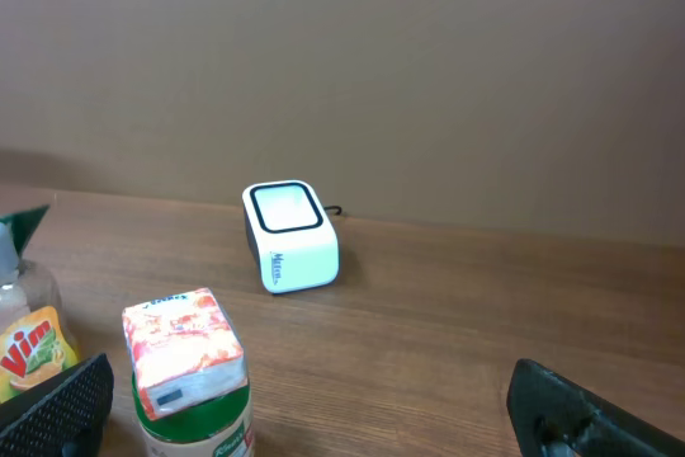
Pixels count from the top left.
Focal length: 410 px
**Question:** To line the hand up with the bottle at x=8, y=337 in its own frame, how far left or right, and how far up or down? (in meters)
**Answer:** The alignment correction needed for the bottle at x=8, y=337 in gripper coordinates is 0.171 meters left and 0.080 meters down.

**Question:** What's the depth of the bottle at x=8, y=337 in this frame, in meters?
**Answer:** The bottle at x=8, y=337 lies at roughly 0.229 meters from the camera.

